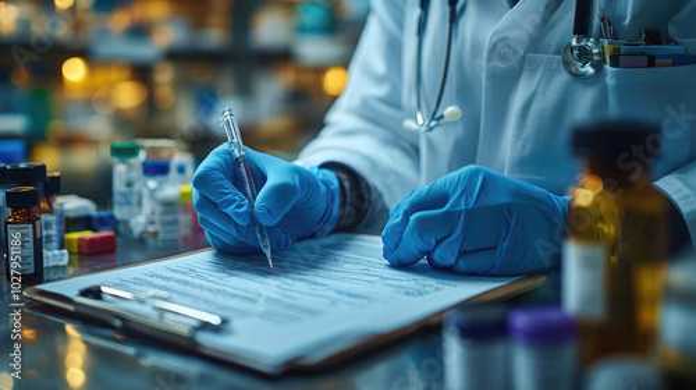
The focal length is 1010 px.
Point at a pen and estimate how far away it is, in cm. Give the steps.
Position in the image: (245, 176)
Endpoints: (226, 109), (272, 266)
Apparent size = √((272 − 226)² + (266 − 109)²) = 164 px
Actual size ≈ 14.3 cm
Depth = focal length × actual size ÷ apparent size = 1010 × 14.3 ÷ 164 = 88.1 cm
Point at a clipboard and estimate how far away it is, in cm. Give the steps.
Position in the image: (203, 321)
Endpoints: (24, 291), (542, 283)
Apparent size = √((542 − 24)² + (291 − 283)²) = 518 px
Actual size ≈ 34.2 cm
Depth = focal length × actual size ÷ apparent size = 1010 × 34.2 ÷ 518 = 66.7 cm
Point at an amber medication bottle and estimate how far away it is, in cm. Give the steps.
Position in the image: (615, 241)
Endpoints: (613, 353), (618, 121)
Apparent size = √((618 − 613)² + (353 − 121)²) = 232 px
Actual size ≈ 12.6 cm
Depth = focal length × actual size ÷ apparent size = 1010 × 12.6 ÷ 232 = 54.9 cm
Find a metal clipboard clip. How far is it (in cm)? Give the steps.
Position in the image: (145, 321)
Endpoints: (73, 298), (219, 329)
Apparent size = √((219 − 73)² + (329 − 298)²) = 149 px
Actual size ≈ 10.0 cm
Depth = focal length × actual size ÷ apparent size = 1010 × 10.0 ÷ 149 = 67.8 cm
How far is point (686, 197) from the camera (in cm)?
80.8
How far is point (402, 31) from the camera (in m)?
1.17
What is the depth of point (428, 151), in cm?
107.3
